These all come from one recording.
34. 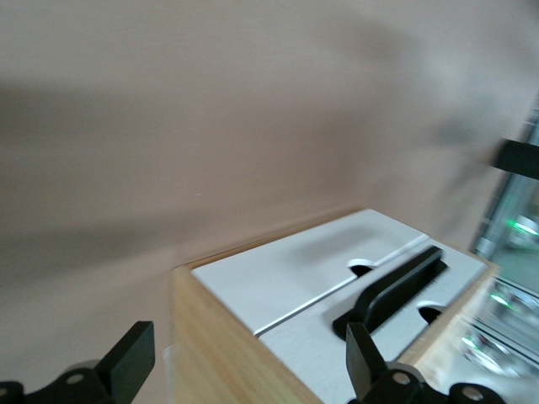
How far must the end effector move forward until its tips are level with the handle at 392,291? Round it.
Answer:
12 centimeters
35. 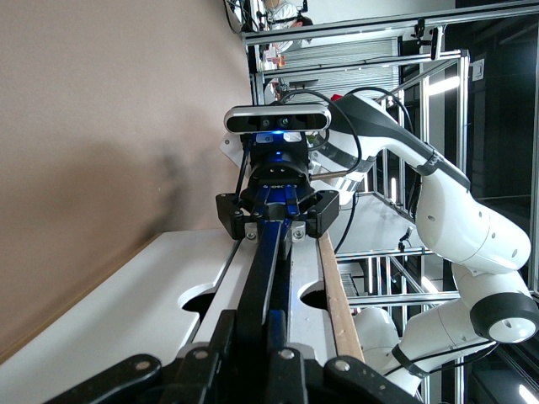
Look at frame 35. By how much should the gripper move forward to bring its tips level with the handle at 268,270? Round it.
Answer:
2 centimeters
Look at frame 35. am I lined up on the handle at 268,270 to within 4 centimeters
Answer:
yes
